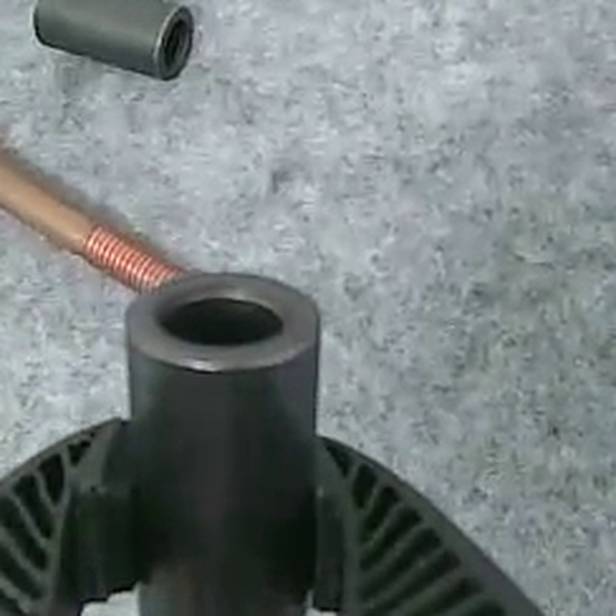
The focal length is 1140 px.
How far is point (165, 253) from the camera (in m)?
0.26
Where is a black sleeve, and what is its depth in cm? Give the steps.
Position in the image: (218, 402)
Endpoints: (126, 463), (313, 467)
Span in the image = √((313 − 126)² + (467 − 463)²) = 187 px
Physical span ≈ 2.0 cm
Depth = focal length × physical span ÷ span in the image = 1140 × 2.0 ÷ 187 = 12.2 cm
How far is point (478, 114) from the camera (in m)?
0.26
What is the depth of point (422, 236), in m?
0.25
